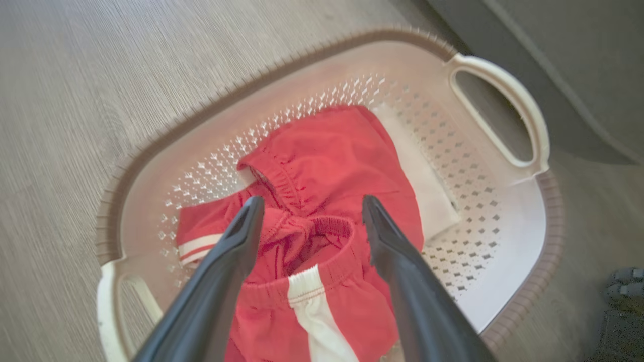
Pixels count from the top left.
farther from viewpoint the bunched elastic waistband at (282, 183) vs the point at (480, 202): The point at (480, 202).
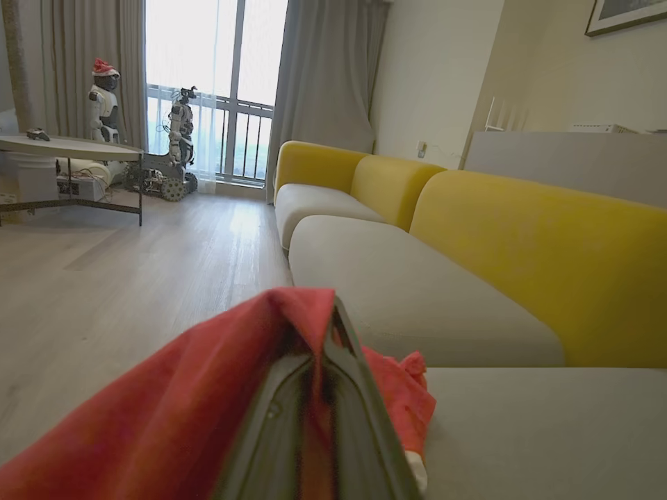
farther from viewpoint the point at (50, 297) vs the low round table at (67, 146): The low round table at (67, 146).
